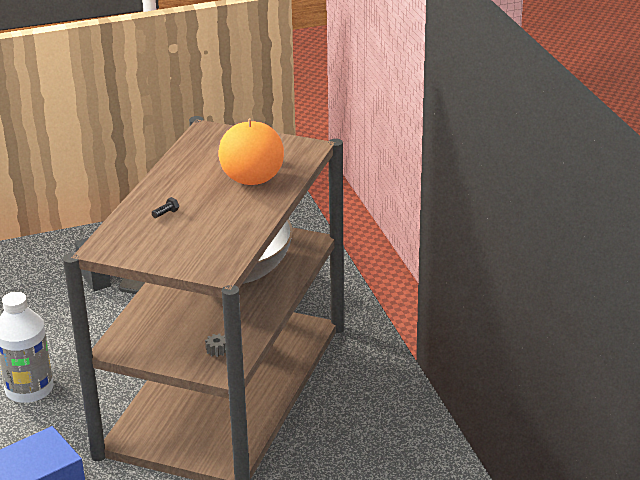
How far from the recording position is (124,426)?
1770mm

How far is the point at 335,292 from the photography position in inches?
75.21

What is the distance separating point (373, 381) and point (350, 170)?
165.6 centimetres

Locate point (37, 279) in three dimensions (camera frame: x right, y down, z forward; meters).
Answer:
(-0.420, 0.059, 2.071)

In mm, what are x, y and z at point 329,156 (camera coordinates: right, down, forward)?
(12, -106, 1778)

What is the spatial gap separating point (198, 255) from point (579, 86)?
55.0cm

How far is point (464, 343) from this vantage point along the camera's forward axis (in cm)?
232.5

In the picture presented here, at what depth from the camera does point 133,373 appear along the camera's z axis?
5.393 feet

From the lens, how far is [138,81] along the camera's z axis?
2.18 meters

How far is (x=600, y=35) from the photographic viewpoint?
4.21 m

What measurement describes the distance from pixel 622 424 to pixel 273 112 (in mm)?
802

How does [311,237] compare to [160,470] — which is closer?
[160,470]

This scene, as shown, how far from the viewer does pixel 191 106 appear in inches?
87.76

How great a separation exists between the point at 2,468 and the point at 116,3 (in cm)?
152.6

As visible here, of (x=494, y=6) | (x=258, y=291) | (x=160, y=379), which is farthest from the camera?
(x=494, y=6)

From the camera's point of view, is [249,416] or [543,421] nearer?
[249,416]

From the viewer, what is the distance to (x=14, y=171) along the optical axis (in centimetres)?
218.8
